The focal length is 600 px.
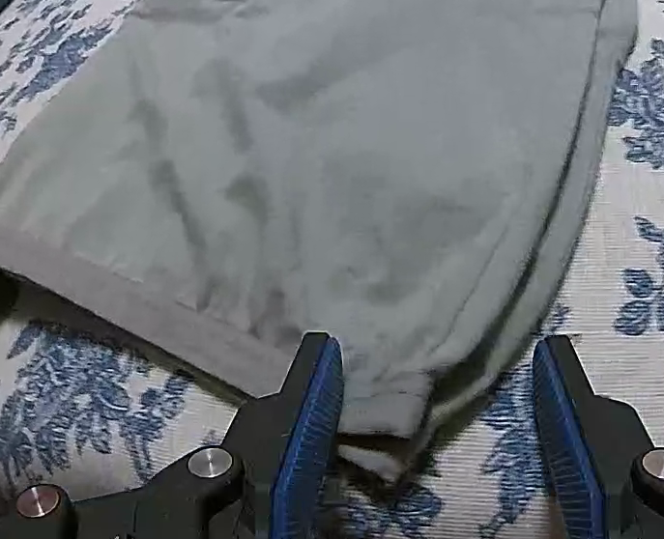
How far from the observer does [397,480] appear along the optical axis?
12.6cm

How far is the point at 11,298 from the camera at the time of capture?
0.195 m

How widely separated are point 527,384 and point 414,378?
27 millimetres

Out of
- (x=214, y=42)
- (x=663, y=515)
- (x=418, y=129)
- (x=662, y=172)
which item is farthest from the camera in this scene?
(x=214, y=42)

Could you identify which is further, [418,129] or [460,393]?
[418,129]

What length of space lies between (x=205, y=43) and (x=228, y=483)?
198 millimetres

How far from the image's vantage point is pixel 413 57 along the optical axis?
0.195 metres

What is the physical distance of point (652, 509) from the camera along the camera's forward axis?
2.65 inches

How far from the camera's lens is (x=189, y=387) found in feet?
0.520

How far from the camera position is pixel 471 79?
18.2 cm

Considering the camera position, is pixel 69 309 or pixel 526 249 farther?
pixel 69 309

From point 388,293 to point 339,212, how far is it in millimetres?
31

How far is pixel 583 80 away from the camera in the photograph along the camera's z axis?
0.170m

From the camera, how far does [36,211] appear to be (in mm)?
192

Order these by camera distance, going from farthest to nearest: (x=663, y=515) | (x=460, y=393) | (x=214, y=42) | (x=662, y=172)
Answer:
(x=214, y=42) → (x=662, y=172) → (x=460, y=393) → (x=663, y=515)

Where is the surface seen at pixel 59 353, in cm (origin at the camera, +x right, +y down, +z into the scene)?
(-9.0, 2.9, 18.3)

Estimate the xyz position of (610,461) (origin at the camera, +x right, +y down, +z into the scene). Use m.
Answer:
(0.038, 0.028, 0.076)

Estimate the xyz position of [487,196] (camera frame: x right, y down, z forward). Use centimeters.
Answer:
(4.0, -1.9, 15.2)

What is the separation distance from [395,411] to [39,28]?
0.394m

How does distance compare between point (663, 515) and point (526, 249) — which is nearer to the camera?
point (663, 515)

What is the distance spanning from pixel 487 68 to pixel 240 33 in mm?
104

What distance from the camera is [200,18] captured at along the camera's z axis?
24.5 cm
